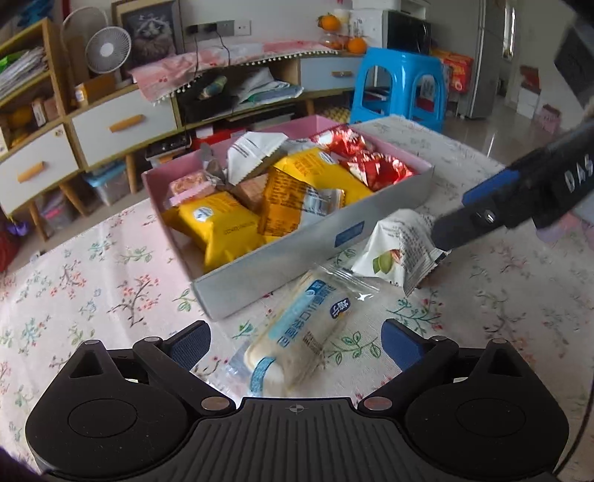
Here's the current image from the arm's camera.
Give me the depth of pixel (x=429, y=282).
(a) 204 mm
(b) 442 mm
(c) 960 mm

(a) 204 mm

Pixel (x=382, y=97) nearer to the lens than pixel (x=117, y=443)?
(a) No
(b) Yes

(a) No

In this image, is pixel (x=499, y=307) over 300 mm away from the camera?
(a) Yes
(b) No

(b) No

Say the depth of pixel (x=272, y=386).
(a) 19 mm
(b) 38 mm
(c) 73 mm
(d) 142 mm

(d) 142 mm

